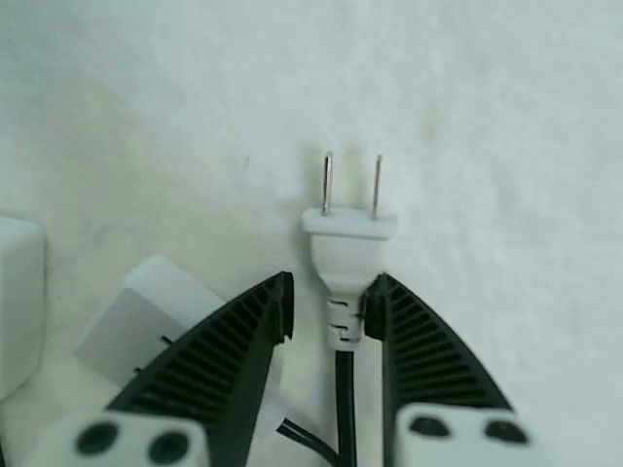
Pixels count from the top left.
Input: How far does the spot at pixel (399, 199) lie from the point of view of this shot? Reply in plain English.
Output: The depth of the spot at pixel (399, 199) is 5.2 inches.
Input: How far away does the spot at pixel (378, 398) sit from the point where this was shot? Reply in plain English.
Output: In camera coordinates, the spot at pixel (378, 398) has a depth of 5.8 inches.
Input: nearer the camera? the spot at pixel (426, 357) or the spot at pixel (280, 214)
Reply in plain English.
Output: Comparing the spot at pixel (426, 357) with the spot at pixel (280, 214), the nearer to the camera is the spot at pixel (426, 357).
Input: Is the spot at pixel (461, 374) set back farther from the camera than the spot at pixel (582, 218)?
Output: no
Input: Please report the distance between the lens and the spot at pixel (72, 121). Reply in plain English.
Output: Looking through the camera, the spot at pixel (72, 121) is about 5.3 inches away.
